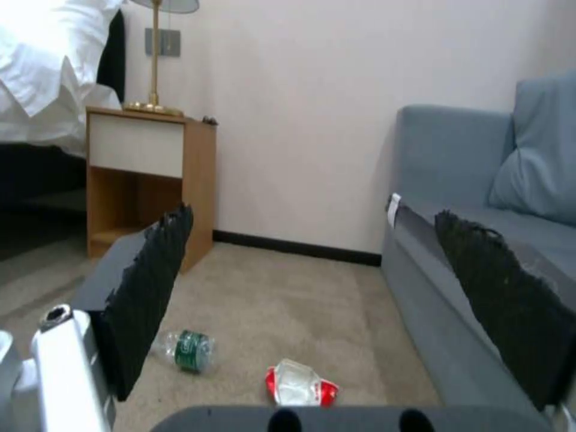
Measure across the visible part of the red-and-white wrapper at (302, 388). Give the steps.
Physical span ~ 15.2 cm
Edges: (266, 376), (334, 400)
Span in pixels = sqrt((334 - 266)**2 + (400 - 376)**2) = 72 px
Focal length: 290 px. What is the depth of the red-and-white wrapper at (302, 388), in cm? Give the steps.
Distance = focal length * physical span / span in pixels = 290 * 15.2 / 72 = 61.2 cm
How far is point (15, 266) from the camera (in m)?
1.026
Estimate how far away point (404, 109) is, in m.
1.256
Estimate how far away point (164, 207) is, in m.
1.429
